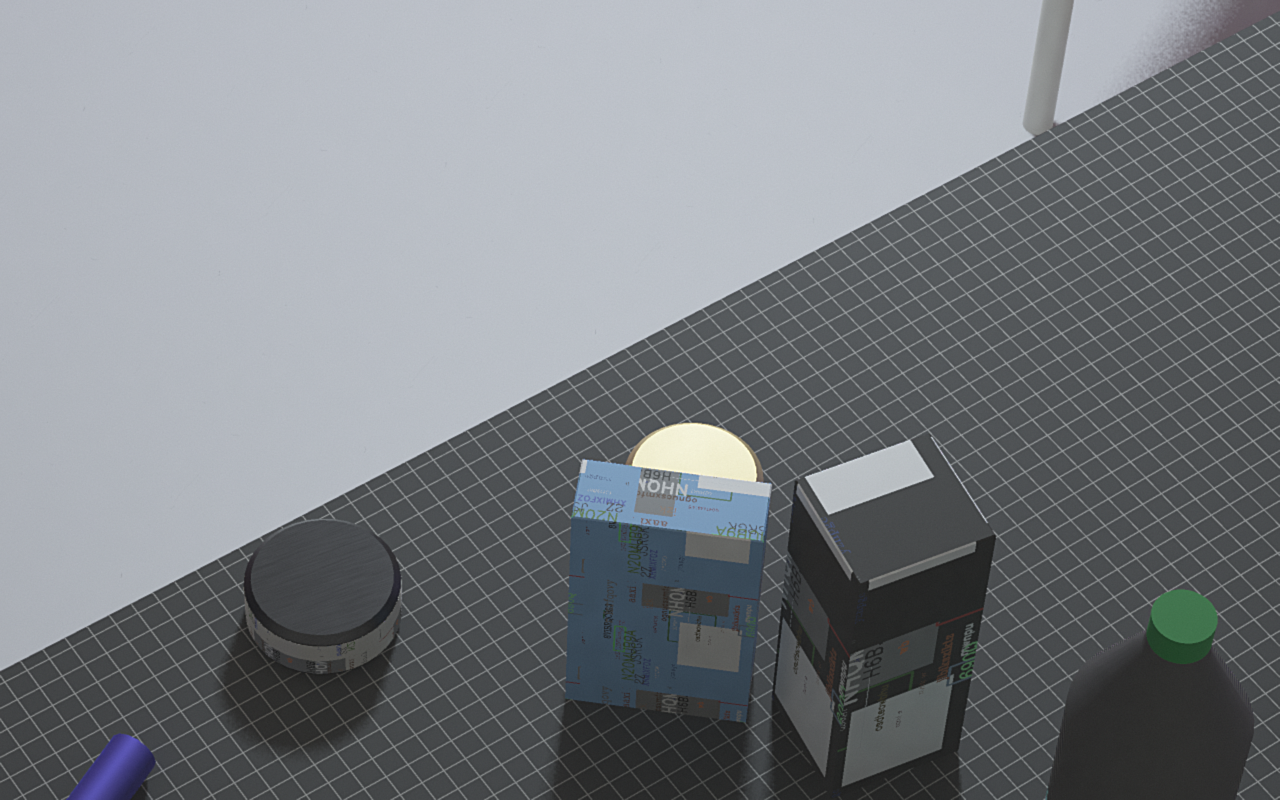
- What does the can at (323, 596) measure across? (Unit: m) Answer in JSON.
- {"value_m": 0.08}
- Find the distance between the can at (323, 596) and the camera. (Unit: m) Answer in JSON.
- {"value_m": 2.06}
